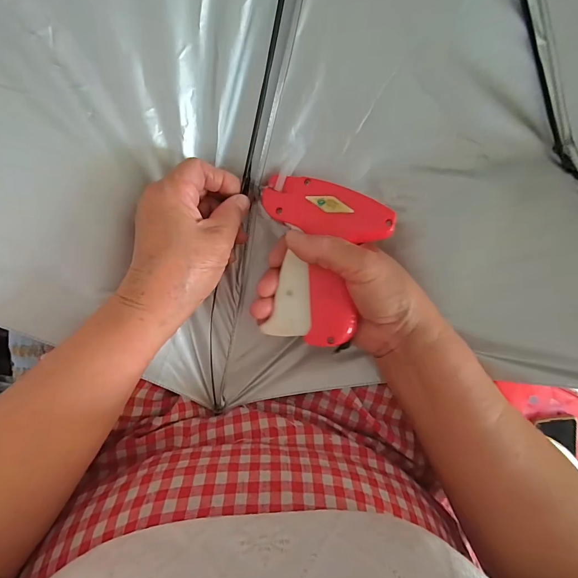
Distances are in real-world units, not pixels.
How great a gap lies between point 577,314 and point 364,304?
16.2 cm

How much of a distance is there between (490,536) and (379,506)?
7.8 cm

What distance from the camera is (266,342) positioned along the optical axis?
0.304 m

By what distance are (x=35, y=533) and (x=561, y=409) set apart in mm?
697

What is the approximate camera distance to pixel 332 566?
152 millimetres

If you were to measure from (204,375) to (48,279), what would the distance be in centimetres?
13.7

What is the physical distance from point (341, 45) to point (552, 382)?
0.941 ft

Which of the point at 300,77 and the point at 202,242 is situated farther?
the point at 300,77

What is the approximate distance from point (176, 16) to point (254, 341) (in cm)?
24.9

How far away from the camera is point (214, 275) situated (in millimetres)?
231

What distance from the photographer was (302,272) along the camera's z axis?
25.5 centimetres

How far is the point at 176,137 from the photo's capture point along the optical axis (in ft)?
0.846

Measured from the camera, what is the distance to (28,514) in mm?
180

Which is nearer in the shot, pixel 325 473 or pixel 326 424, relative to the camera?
pixel 325 473

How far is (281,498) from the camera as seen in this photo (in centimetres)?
20.5

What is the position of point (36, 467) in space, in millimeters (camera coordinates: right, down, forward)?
(-132, 93, 175)

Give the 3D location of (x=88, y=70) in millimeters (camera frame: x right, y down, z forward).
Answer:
(-137, -149, 227)

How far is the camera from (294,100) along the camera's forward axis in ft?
0.822

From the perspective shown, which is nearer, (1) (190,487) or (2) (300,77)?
(1) (190,487)

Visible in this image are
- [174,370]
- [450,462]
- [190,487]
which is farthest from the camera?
[174,370]

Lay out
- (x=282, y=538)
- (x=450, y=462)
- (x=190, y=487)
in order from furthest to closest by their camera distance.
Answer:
(x=450, y=462), (x=190, y=487), (x=282, y=538)

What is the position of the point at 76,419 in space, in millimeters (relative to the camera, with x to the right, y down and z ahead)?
(-118, 72, 185)

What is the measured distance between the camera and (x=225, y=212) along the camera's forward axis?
9.71 inches
